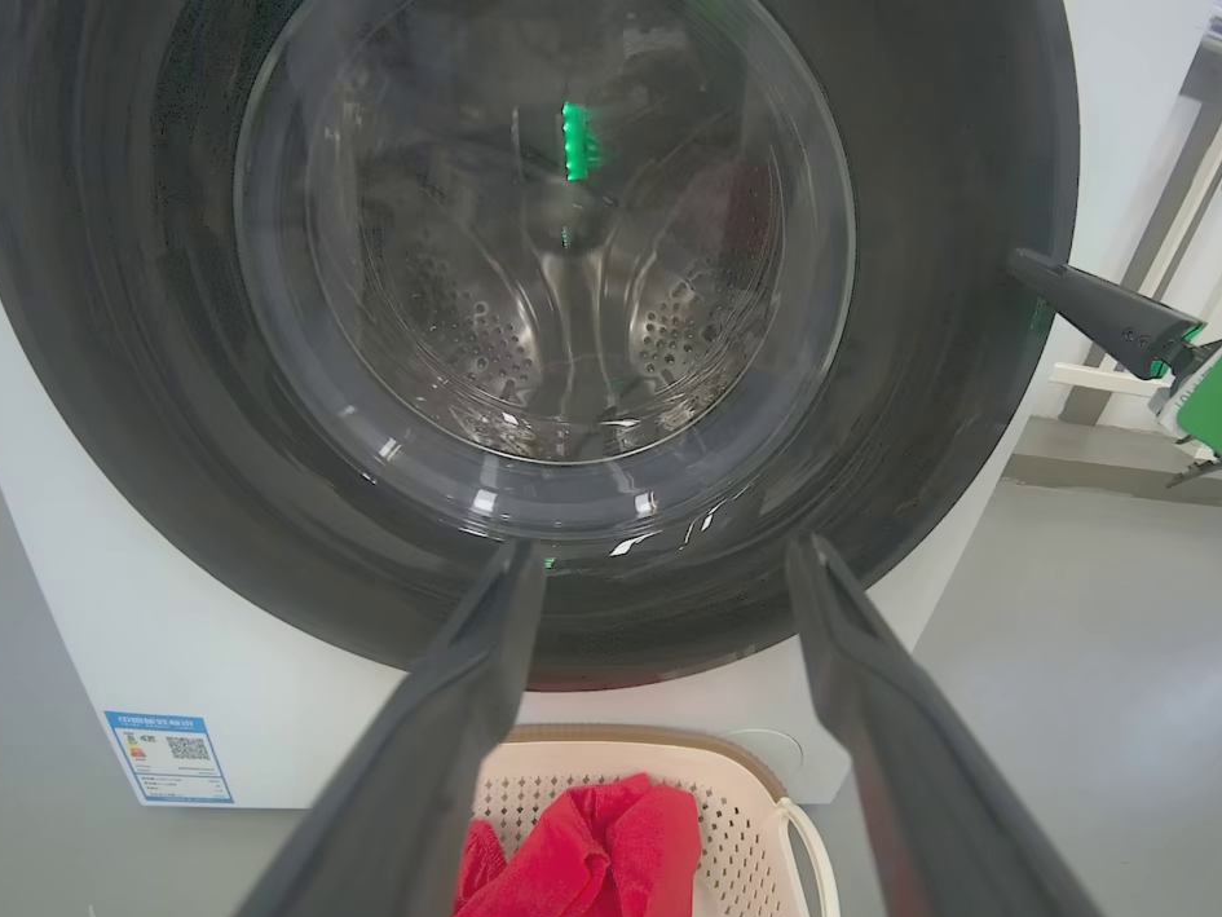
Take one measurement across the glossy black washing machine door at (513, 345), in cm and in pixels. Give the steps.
Actual size: about 46.5 cm
Edges: (22, 345), (1042, 345)
Size in the image = 1042 - 22 = 1020 px
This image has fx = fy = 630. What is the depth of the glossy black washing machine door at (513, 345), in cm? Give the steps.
Depth = focal length * actual size / size in the image = 630 * 46.5 / 1020 = 28.7 cm
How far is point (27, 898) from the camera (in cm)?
42.2
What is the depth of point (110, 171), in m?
0.245
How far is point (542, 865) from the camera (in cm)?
40.2
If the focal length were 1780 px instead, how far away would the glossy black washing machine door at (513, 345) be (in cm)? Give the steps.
Depth = focal length * actual size / size in the image = 1780 * 46.5 / 1020 = 81.1 cm
